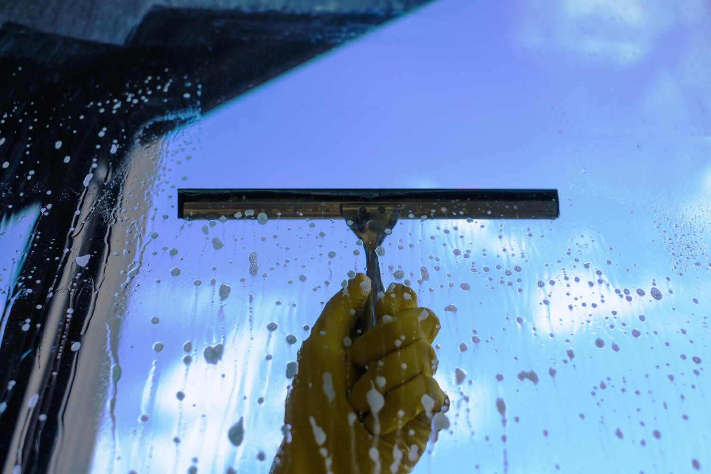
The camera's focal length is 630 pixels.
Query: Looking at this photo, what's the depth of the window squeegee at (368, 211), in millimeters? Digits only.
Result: 478
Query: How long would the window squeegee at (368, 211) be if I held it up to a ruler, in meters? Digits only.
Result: 0.290
